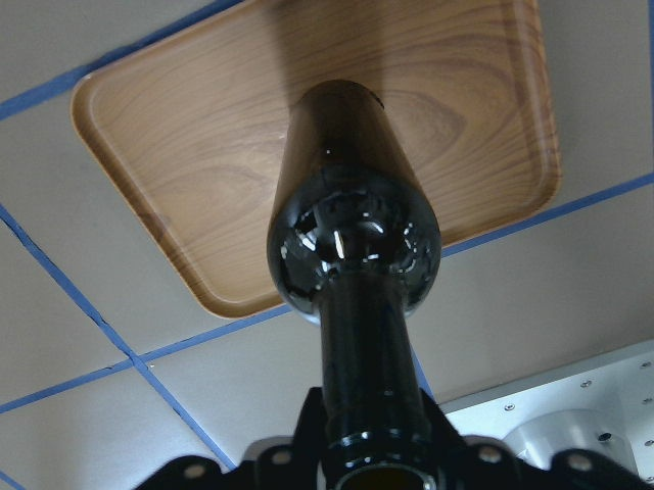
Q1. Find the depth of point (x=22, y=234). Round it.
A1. It's 0.37 meters away.

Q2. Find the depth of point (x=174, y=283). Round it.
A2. It's 0.40 meters away.

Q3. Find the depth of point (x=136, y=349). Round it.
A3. It's 0.44 meters away.

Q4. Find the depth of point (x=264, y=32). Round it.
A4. It's 0.30 meters away.

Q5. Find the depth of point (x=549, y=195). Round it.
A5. It's 0.37 meters away.

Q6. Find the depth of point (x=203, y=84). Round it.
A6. It's 0.32 meters away.

